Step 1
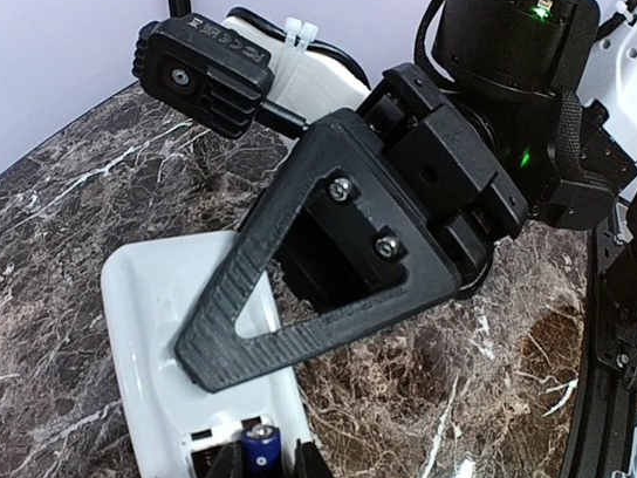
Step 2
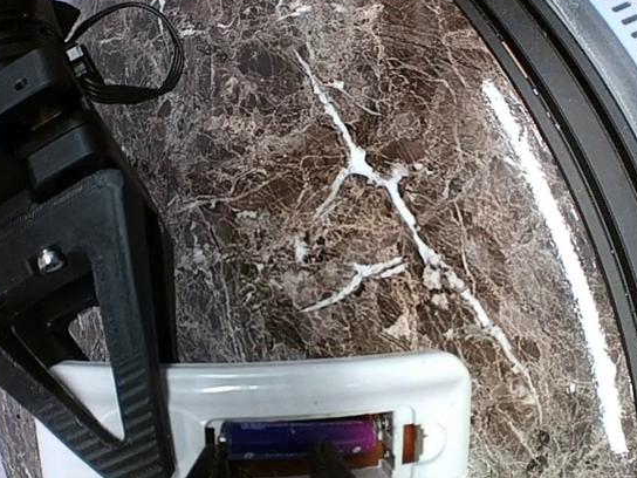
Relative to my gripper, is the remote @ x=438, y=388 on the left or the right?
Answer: right
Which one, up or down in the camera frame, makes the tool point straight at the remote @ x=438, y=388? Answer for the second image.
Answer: up
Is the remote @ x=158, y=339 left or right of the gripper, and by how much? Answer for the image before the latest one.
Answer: left 2.8 centimetres
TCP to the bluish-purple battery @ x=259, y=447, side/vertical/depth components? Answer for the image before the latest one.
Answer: left 0.2 centimetres, then up 1.1 centimetres, then back 0.4 centimetres
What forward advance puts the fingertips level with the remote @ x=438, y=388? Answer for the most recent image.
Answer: 1.3 centimetres
